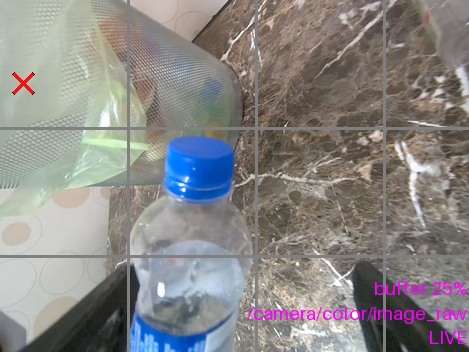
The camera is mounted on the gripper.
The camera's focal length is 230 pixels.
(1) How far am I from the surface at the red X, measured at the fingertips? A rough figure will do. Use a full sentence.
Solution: The gap between the jaw tips and the surface at the red X is about 8 in.
